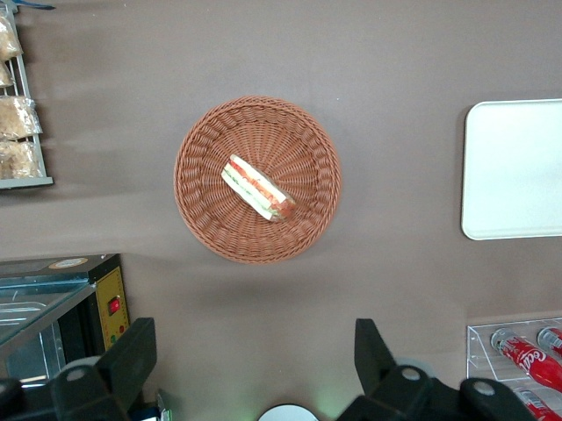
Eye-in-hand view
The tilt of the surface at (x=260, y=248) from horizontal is 52 deg.
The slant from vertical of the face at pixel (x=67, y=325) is 86 deg.
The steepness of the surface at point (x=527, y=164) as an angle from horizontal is 1 deg.
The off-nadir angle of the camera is 8 deg.
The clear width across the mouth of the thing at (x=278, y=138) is 27 cm.
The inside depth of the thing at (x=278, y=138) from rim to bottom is 4 cm.
